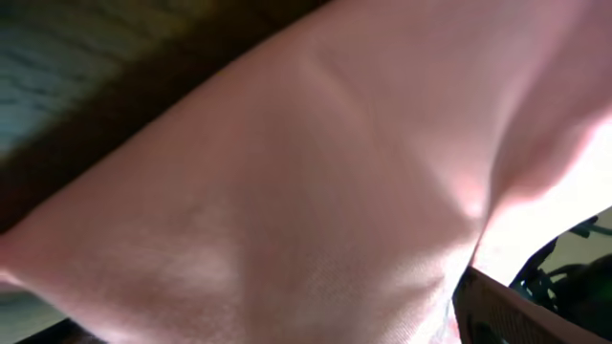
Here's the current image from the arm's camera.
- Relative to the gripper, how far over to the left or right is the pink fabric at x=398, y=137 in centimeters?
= 2.2 right
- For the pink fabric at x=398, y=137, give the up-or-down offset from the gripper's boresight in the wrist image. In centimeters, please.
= 4.7 up
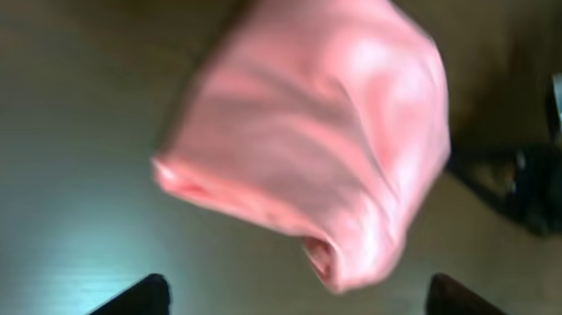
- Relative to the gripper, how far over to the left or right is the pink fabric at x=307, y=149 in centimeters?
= 0.9 right
